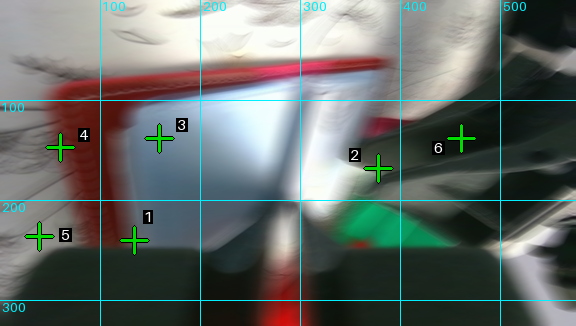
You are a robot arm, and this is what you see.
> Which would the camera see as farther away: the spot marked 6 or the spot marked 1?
the spot marked 6
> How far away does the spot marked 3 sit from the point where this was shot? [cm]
7.8 centimeters
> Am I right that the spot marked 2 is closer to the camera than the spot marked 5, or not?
no
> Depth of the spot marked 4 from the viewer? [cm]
7.1 centimeters
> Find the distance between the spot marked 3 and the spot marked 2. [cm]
14.2 centimeters
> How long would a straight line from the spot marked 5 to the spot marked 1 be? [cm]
2.3 centimeters
